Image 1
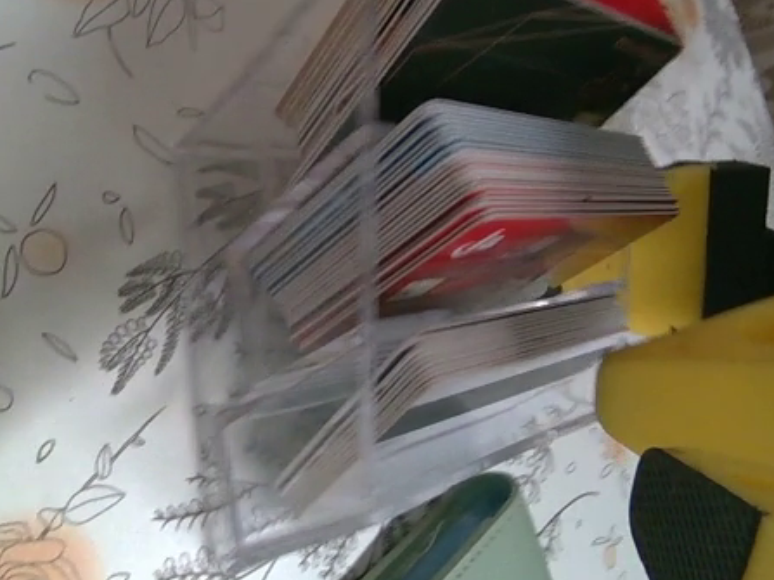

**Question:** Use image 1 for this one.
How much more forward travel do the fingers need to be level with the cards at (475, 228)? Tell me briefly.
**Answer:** Estimated 29 mm.

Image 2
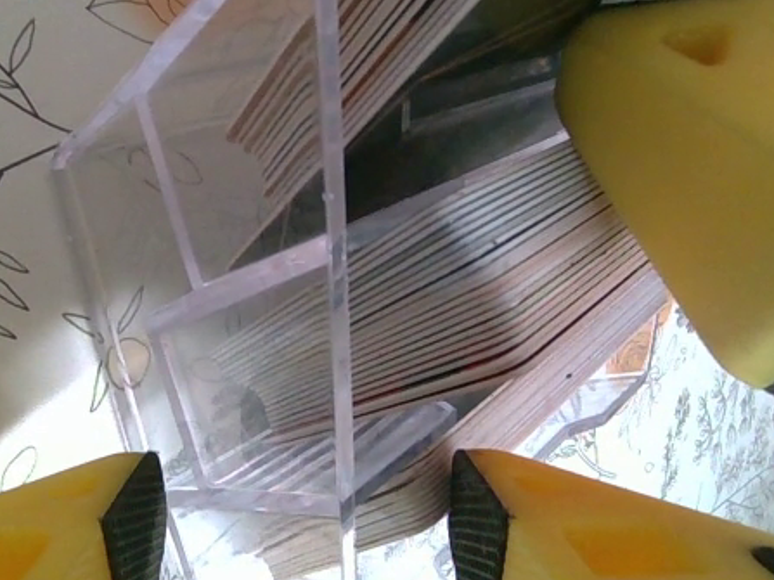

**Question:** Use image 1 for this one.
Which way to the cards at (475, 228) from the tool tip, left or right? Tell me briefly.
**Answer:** Right.

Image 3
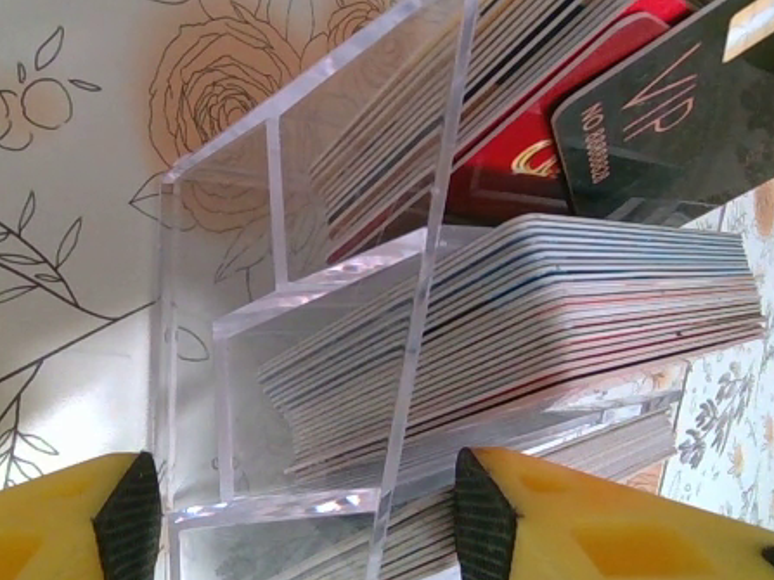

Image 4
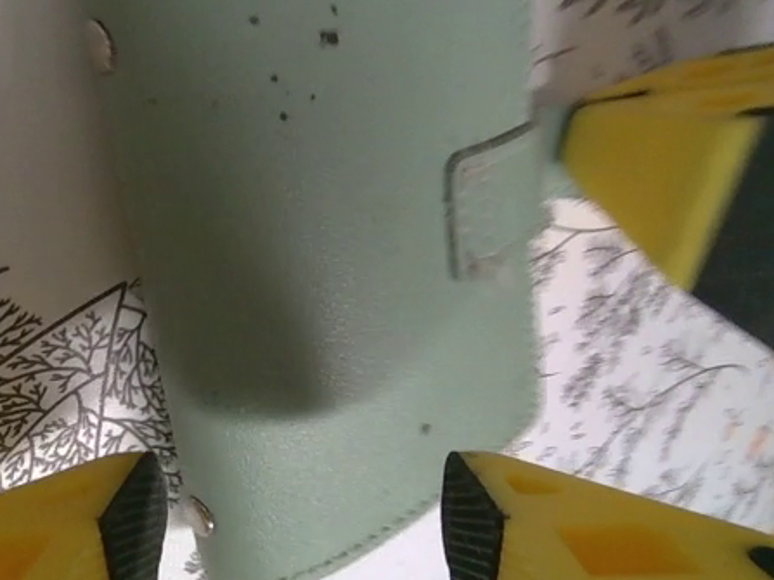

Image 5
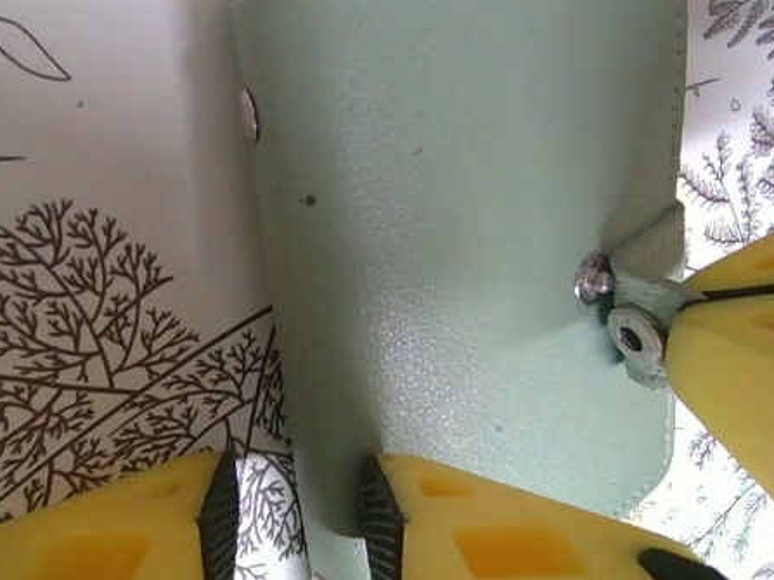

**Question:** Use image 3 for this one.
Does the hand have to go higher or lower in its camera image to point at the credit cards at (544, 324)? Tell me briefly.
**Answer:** Needs to go up.

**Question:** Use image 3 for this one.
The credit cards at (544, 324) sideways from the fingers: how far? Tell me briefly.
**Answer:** About 28 mm right, I think.

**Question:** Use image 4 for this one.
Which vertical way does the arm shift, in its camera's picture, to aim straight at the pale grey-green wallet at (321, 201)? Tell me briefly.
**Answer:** The answer is up.

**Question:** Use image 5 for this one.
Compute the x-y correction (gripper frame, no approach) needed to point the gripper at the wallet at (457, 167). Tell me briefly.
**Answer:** I'd say 20 mm right and 42 mm up.

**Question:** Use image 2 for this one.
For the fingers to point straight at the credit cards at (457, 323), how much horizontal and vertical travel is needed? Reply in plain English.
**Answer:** 18 mm right and 29 mm up to line up with the credit cards at (457, 323).

